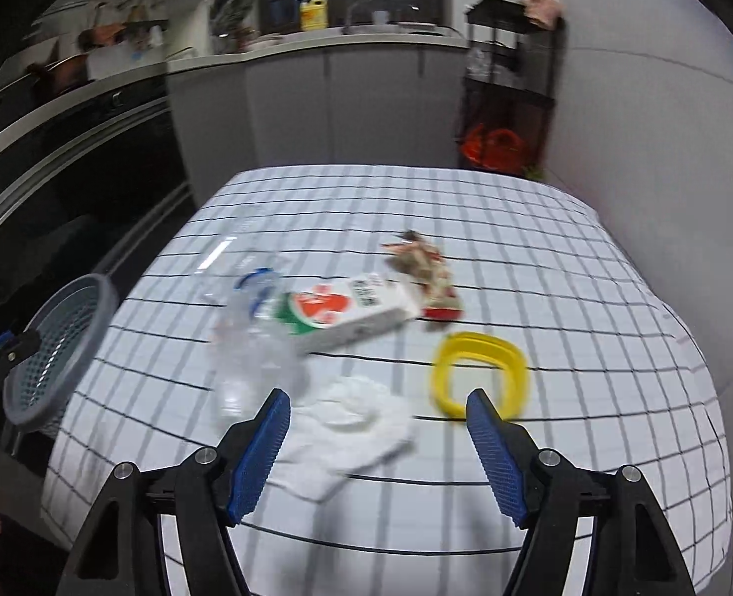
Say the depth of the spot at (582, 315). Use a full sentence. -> In this image, the depth of the spot at (582, 315) is roughly 259 millimeters.
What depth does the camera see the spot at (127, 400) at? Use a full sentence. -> In this image, the depth of the spot at (127, 400) is roughly 206 millimeters.
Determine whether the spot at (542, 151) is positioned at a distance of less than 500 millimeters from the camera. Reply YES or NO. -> NO.
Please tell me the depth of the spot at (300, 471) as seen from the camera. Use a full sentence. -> The distance between the lens and the spot at (300, 471) is 164 millimeters.
